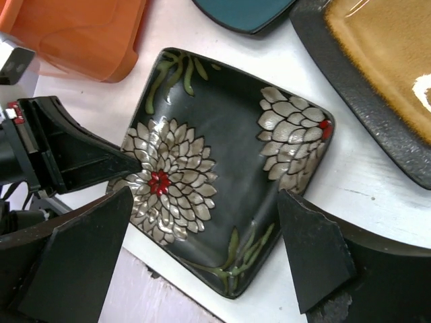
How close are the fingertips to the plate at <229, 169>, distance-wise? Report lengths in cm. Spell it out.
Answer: Twelve centimetres
